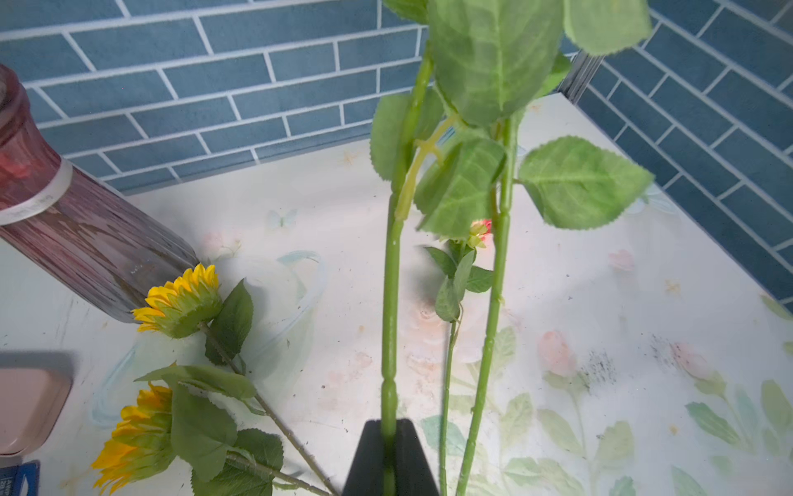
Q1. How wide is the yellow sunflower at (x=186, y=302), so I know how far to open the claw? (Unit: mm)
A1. About 55 mm

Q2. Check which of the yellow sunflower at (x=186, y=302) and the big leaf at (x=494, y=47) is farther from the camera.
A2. The yellow sunflower

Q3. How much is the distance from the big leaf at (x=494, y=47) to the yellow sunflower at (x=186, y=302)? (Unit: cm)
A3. About 31.9 cm

